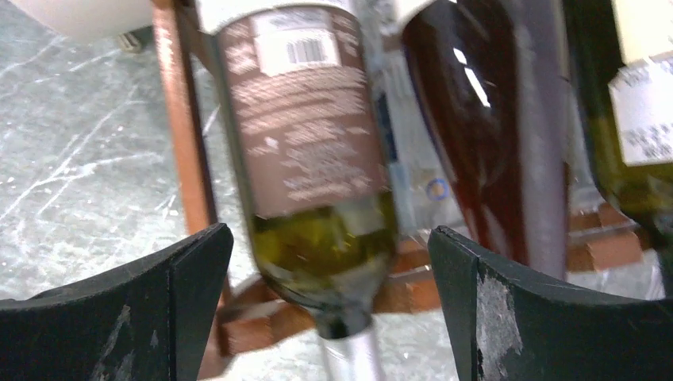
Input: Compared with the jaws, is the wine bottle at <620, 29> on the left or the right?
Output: Right.
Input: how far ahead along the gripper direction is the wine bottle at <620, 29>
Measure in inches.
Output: 3 in.
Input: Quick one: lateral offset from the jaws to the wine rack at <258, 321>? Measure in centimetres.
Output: Left by 3 cm.
